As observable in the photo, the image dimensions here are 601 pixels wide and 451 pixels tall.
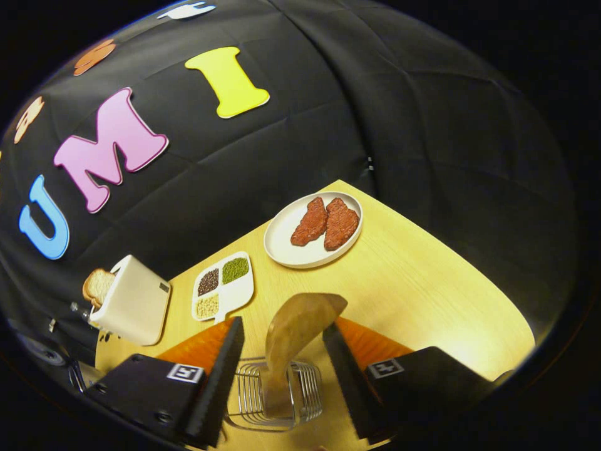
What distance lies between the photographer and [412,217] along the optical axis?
2.474 ft

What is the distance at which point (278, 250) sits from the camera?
1.255 ft

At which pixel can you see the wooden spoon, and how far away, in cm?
(293, 338), 9.3 cm

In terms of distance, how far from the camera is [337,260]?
1.044ft

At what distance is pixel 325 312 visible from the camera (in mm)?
101

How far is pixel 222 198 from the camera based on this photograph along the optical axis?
0.564m

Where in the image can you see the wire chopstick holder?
(275,394)

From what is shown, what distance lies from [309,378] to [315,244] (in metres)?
0.250

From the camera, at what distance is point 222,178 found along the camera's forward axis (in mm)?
539

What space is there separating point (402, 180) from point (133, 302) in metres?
0.927

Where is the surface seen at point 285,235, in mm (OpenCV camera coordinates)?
(-31, 24, 417)

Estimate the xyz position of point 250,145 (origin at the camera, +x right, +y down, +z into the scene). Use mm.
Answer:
(-140, -266, 536)

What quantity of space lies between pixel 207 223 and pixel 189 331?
1.211 feet

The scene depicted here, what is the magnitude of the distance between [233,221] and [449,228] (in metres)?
0.790

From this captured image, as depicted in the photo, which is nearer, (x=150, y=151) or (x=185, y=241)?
(x=150, y=151)

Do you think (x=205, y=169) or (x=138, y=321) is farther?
(x=205, y=169)

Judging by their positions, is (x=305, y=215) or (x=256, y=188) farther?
(x=256, y=188)

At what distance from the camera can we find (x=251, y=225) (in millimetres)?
646

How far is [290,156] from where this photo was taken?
60.5 centimetres
